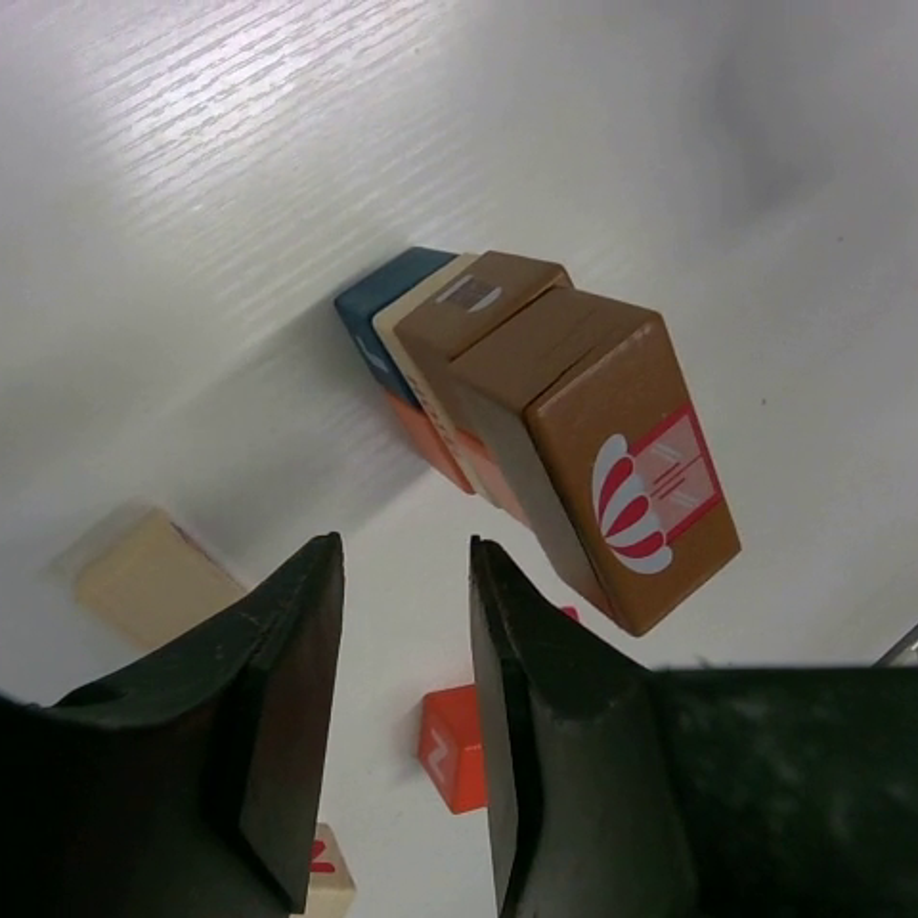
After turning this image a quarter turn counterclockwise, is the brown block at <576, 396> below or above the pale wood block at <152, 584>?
above
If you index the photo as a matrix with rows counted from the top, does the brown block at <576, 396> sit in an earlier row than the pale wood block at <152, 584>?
yes
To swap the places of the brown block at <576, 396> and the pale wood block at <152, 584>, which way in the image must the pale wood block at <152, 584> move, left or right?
right
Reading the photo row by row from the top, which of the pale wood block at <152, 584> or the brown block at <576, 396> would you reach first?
the brown block
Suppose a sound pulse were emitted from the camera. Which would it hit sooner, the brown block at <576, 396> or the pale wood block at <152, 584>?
the brown block
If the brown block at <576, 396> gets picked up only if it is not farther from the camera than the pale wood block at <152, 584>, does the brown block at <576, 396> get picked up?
yes
